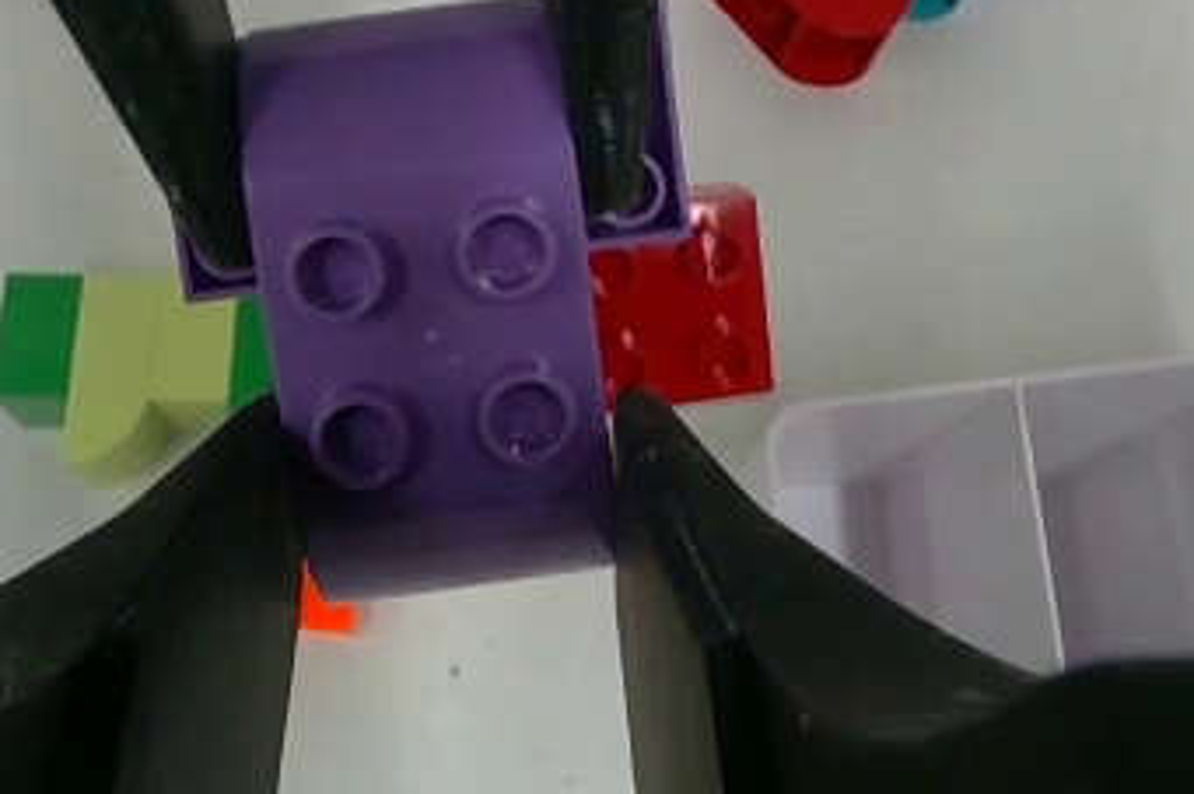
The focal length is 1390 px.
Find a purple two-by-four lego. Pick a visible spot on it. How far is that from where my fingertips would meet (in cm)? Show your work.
Where the fingertips would meet: pixel (462, 426), depth ≈ 14.9 cm
Purple two-by-four lego: pixel (407, 152), depth ≈ 13.4 cm
Ahead = object depth - fingertip depth = 13.4 - 14.9 = -1.5 cm
Right of the fingertips ≈ -0.5 cm
Down from the fingertips ≈ -2.8 cm
Distance = √(ahead² + right² + down²) = √((-1.5)² + (-0.5)² + (-2.8)²) = 3.2 cm
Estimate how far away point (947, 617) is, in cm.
31.6
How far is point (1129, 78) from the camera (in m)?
0.414
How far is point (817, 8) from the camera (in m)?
0.380
